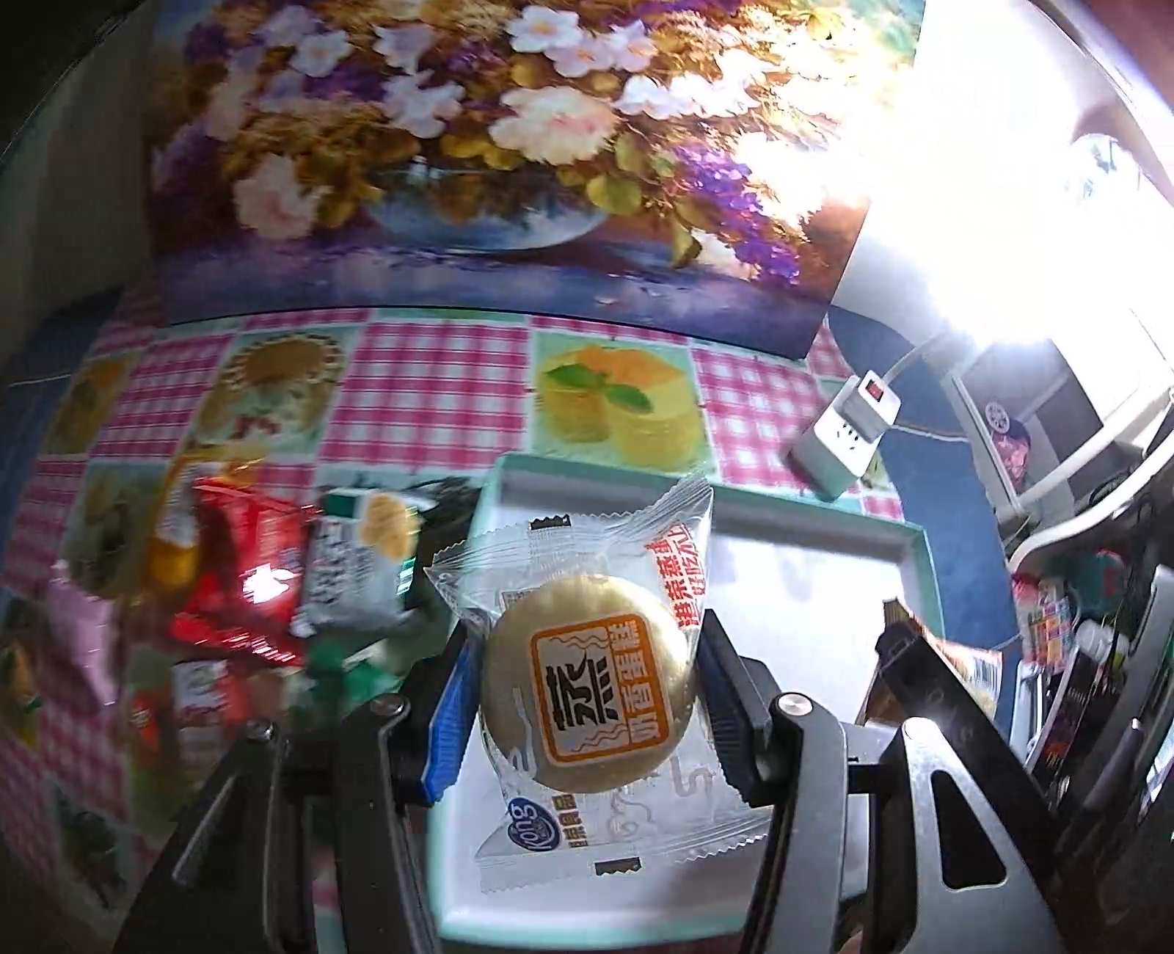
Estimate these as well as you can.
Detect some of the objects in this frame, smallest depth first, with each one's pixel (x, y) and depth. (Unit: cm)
red snack packet: [245, 596], 15.4 cm
white tray: [800, 588], 25.0 cm
white power strip: [839, 448], 27.3 cm

